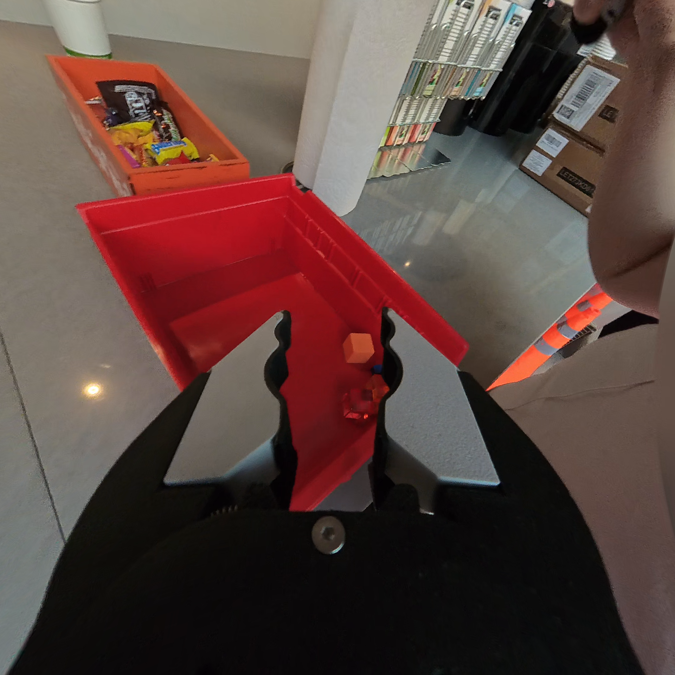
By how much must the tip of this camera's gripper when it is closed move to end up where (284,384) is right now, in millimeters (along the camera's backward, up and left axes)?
(-144, -64, 55)

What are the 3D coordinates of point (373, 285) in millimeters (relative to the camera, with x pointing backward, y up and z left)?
(-307, 56, -39)

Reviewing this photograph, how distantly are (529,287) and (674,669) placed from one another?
51.5 centimetres

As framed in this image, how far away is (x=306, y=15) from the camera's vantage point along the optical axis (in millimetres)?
841

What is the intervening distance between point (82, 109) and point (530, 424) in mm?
554

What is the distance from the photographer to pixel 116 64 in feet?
1.226

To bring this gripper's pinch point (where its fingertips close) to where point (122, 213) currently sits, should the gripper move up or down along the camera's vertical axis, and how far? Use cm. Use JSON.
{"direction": "up", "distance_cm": 9.4}

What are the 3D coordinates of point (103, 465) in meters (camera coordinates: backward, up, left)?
(-0.223, -0.101, 0.185)

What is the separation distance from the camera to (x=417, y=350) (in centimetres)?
10.3

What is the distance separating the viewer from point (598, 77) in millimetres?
672

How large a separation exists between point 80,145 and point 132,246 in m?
0.302

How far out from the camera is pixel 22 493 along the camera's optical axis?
20.3cm

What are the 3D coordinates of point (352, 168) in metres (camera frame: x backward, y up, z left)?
(-0.420, 0.250, -0.022)

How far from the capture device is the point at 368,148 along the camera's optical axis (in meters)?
0.405

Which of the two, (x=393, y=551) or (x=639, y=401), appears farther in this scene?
(x=639, y=401)

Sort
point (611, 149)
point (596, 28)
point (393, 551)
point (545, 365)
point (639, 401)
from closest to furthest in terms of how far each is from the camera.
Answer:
point (393, 551)
point (639, 401)
point (596, 28)
point (611, 149)
point (545, 365)

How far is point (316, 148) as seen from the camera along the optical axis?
430mm

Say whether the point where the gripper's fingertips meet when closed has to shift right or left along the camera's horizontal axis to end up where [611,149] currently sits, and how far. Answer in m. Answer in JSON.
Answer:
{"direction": "right", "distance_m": 0.279}

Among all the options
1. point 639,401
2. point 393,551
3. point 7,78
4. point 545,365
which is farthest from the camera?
point 545,365

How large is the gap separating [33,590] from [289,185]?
403 millimetres

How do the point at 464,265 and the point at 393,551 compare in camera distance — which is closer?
the point at 393,551

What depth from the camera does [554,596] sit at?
0.151 feet

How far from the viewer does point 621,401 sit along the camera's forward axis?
0.208m

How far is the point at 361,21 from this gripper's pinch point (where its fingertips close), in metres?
0.324

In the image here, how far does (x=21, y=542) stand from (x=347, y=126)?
1.628ft

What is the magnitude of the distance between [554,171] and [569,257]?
0.353 meters

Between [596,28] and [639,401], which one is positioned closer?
[639,401]
